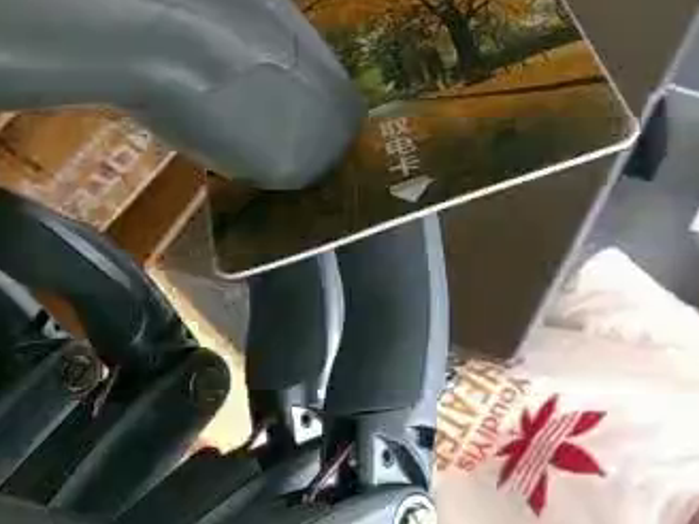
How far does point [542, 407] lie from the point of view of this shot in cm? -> 87.3
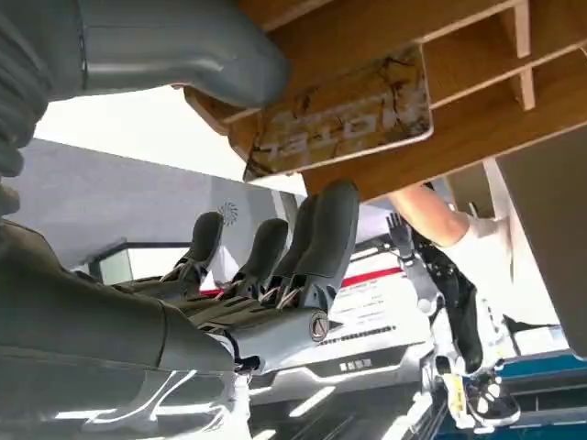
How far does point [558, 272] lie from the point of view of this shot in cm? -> 21.7
